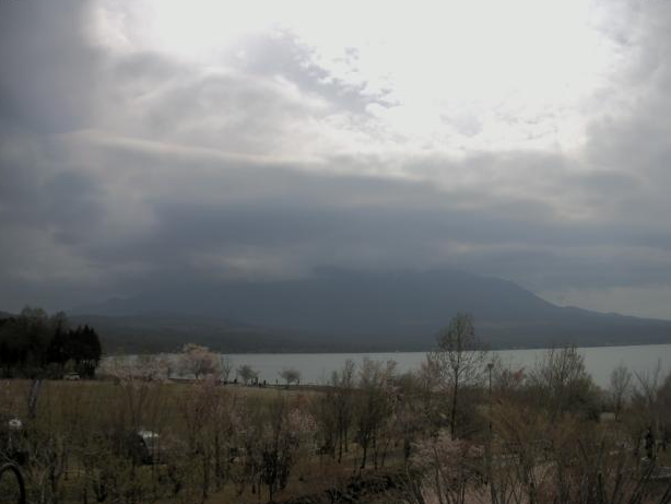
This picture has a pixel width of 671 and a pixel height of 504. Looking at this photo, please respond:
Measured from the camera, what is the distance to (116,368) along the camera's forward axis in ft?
140

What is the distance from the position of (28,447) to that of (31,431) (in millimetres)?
2534

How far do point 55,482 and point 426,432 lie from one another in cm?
2548

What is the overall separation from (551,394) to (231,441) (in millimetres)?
27206

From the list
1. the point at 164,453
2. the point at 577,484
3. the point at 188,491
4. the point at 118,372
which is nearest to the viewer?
the point at 577,484

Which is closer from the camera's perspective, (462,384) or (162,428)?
(162,428)

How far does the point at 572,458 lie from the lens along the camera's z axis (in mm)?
13503

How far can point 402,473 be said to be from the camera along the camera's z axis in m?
37.3

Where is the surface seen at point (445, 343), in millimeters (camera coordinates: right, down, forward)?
(8486, 7115, 48125)

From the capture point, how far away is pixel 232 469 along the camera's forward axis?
114ft

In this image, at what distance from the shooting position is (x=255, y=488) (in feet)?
110

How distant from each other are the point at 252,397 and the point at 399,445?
538 inches

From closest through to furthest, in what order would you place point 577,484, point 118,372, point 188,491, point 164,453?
point 577,484, point 188,491, point 164,453, point 118,372

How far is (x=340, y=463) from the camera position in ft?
141

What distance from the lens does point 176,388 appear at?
165 feet

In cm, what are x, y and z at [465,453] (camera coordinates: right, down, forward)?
(743, 1156, 3572)

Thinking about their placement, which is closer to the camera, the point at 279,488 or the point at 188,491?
the point at 188,491

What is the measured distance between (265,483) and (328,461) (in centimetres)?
741

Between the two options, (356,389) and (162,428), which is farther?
(356,389)

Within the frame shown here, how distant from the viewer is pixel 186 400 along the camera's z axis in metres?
36.6

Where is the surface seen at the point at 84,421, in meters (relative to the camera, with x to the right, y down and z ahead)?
(-12.58, 8.51, 31.20)

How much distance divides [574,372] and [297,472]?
29.1 metres

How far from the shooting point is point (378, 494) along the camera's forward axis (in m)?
34.2
